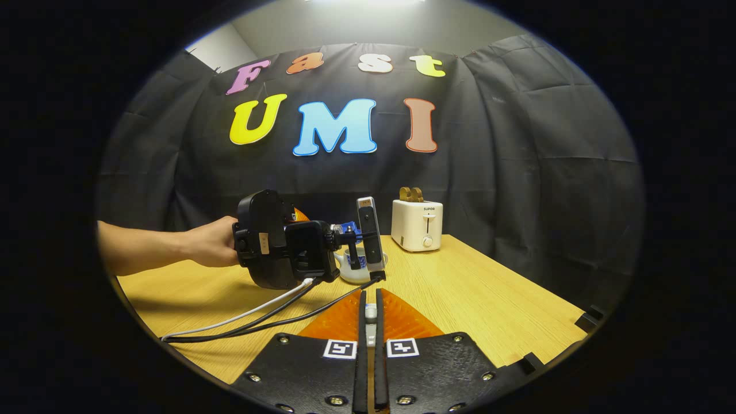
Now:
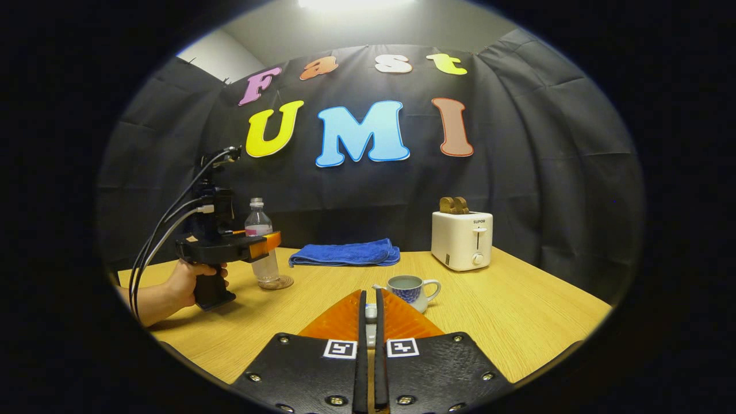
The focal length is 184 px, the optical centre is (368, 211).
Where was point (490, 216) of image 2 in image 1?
[440, 205]
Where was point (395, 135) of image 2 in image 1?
[366, 130]
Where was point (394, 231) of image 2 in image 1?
[358, 215]
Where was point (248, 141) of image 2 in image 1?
[232, 129]
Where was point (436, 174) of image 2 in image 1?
[401, 167]
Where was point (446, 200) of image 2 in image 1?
[404, 189]
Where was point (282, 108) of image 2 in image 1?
[266, 100]
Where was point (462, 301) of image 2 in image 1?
[408, 272]
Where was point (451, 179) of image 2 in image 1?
[414, 172]
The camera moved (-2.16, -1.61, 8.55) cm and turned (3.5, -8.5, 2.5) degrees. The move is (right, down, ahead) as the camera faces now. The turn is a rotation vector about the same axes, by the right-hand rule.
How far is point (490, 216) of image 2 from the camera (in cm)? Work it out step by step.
In image 1: (440, 205)
Lens distortion: too large to triangulate
Depth ≈ 39.0 cm
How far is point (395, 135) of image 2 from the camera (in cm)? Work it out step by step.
In image 1: (366, 130)
Lens distortion: too large to triangulate
Depth ≈ 64.2 cm
